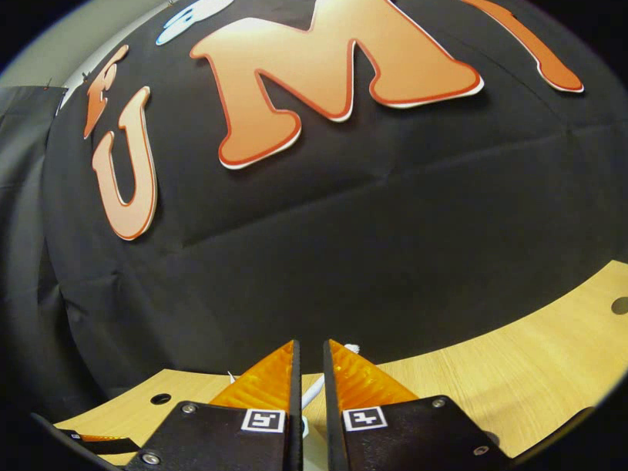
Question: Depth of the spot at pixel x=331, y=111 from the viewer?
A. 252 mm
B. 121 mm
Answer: A. 252 mm

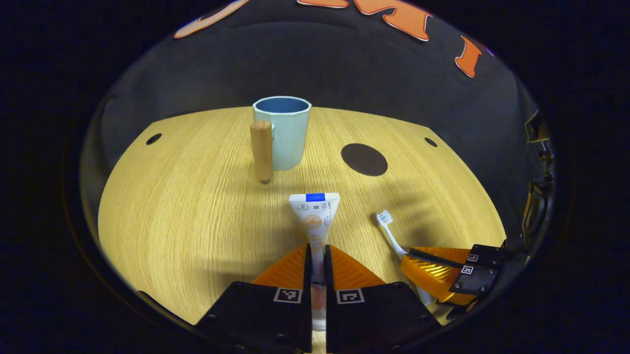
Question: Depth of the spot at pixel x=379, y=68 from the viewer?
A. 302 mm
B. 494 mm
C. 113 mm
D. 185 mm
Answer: A. 302 mm

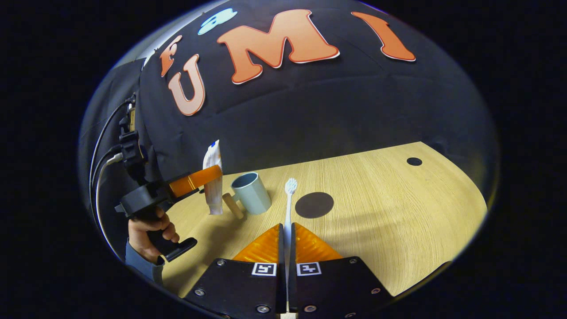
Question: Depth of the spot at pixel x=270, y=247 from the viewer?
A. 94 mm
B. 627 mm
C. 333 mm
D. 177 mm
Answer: A. 94 mm

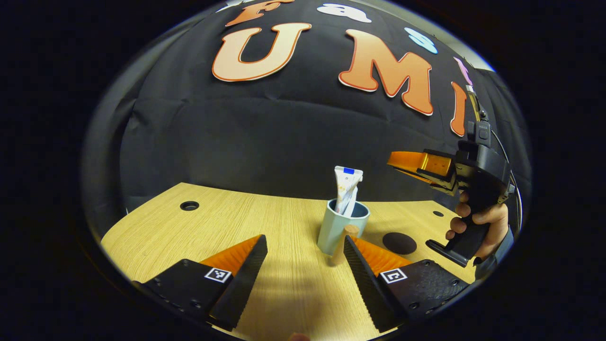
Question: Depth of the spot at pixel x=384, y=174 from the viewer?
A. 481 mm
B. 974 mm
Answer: A. 481 mm

